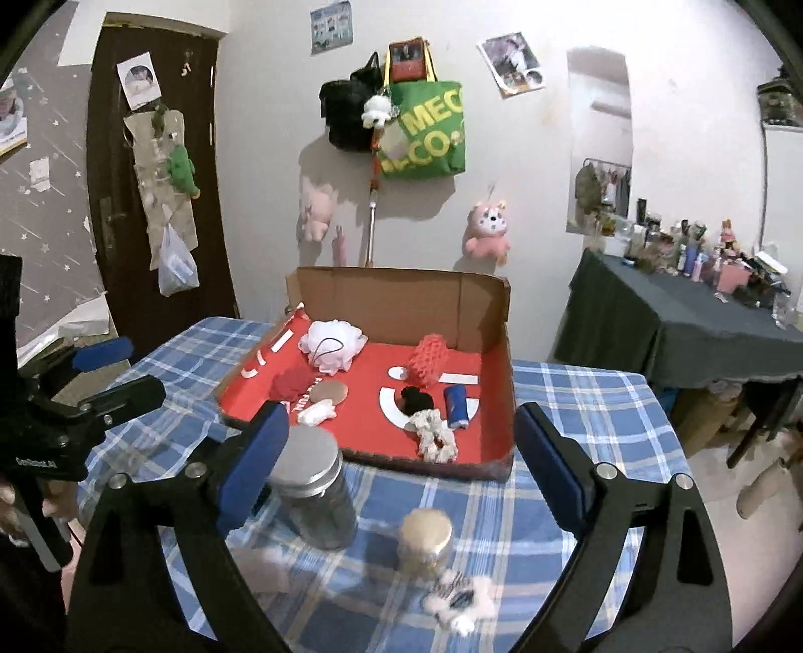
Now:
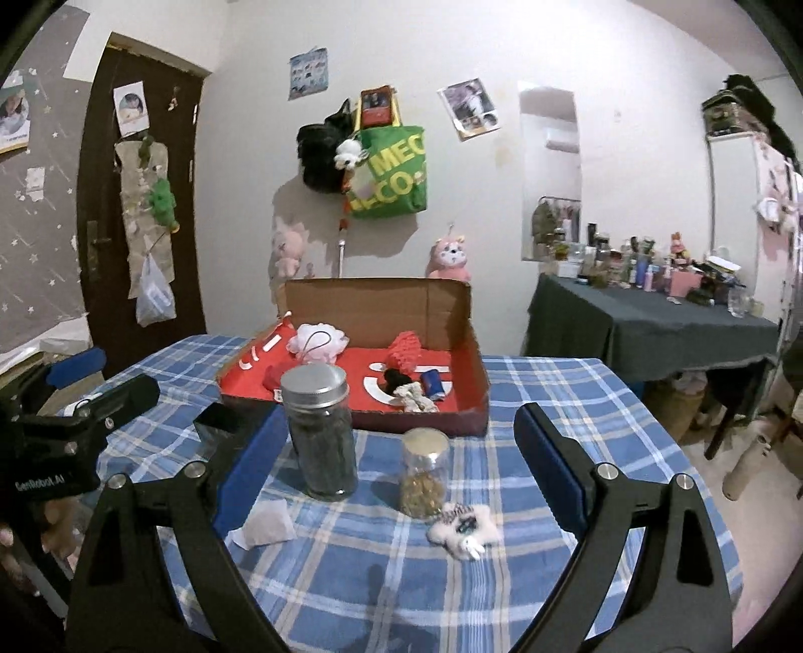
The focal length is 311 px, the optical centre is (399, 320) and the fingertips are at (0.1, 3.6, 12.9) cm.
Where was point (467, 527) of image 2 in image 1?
[463, 601]
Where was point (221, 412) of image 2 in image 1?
[212, 449]
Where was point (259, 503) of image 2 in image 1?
[255, 548]
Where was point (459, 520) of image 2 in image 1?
[456, 594]
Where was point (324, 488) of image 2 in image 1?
[321, 544]
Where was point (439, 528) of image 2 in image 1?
[433, 601]
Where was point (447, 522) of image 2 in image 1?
[443, 596]
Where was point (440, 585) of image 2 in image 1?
out of view
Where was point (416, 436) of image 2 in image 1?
[420, 517]
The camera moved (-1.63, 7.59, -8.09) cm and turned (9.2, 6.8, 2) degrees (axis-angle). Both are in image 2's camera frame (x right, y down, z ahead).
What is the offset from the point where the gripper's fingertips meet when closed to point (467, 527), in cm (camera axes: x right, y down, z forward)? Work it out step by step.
In image 1: (463, 601)
Lens distortion: too large to triangulate
Depth ≈ 21.6 cm
Right of the camera ≈ 5.8 cm
Down from the camera ≈ 17.6 cm
From the fingertips = (right, down, depth) − fingertips = (5.8, 17.6, 21.6) − (0.1, 3.6, 12.9) = (5.7, 14.0, 8.7) cm
Between the fingers? no
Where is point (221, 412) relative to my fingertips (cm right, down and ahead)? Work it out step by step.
In image 1: (212, 449)
Lens distortion: too large to triangulate
Depth ≈ 28.4 cm
Right of the camera ≈ -19.1 cm
Down from the camera ≈ 9.9 cm
From the fingertips = (right, down, depth) − fingertips = (-19.1, 9.9, 28.4) − (0.1, 3.6, 12.9) = (-19.2, 6.3, 15.5) cm
Between the fingers? no
